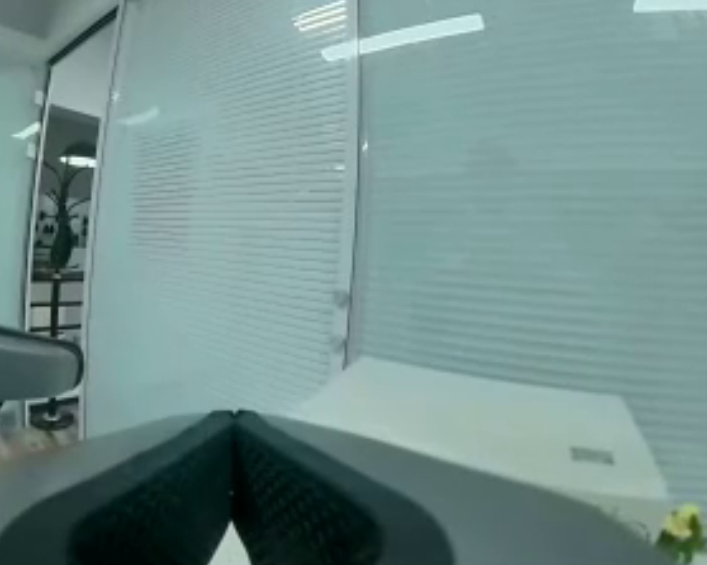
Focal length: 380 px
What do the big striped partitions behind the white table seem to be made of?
They seem to be made of glass with a frosted stripe pattern.

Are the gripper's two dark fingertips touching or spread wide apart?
Touching at the tips

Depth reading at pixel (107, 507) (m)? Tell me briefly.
Somewhere near 0.058 m.

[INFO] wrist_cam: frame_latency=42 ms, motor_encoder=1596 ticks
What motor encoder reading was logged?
1596 ticks

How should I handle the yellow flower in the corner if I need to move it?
Gently, without crushing the petals

